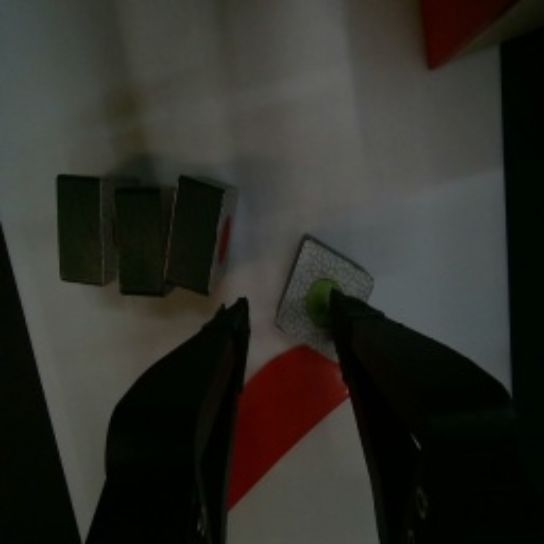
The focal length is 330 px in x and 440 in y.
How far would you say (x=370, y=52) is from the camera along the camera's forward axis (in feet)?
0.545

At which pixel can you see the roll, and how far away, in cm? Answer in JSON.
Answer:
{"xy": [139, 230], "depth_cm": 15.2}

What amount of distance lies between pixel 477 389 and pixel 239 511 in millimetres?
178

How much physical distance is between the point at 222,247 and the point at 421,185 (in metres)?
0.107

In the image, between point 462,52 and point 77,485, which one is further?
point 77,485

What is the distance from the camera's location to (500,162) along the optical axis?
0.560 ft

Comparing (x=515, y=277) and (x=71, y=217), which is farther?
(x=515, y=277)

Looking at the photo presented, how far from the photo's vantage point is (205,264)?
15.2 cm

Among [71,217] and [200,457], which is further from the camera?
[71,217]

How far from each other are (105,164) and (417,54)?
17.0cm

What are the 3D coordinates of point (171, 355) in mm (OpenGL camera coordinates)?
(-29, -18, -94)

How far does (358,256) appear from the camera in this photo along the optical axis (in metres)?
0.182

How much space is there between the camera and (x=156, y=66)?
0.566 ft

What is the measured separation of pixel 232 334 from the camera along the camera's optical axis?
109 mm

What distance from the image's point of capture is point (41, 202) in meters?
0.187

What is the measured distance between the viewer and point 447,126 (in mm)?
169

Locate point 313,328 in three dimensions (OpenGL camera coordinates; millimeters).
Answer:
(20, -21, -169)

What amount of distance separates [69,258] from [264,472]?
0.141m
